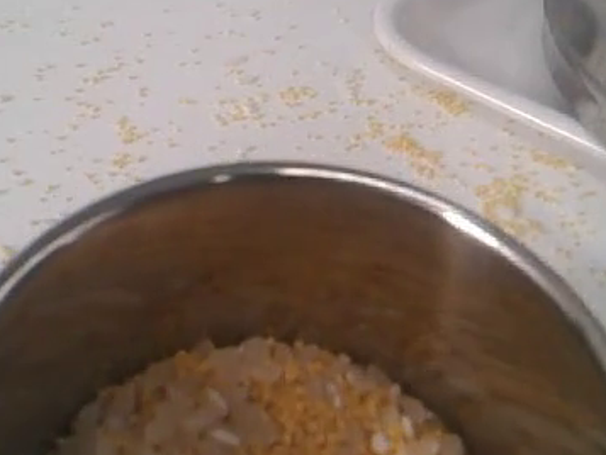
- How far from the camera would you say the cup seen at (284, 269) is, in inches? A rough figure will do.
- About 5 inches.
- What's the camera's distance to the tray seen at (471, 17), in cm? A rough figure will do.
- About 27 centimetres from the camera.
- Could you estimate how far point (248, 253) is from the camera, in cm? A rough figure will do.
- Around 13 centimetres.
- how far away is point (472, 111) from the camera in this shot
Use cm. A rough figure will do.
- It's 24 centimetres away.
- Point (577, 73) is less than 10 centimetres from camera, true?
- no
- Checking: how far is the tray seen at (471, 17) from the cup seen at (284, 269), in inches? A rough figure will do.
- About 7 inches apart.
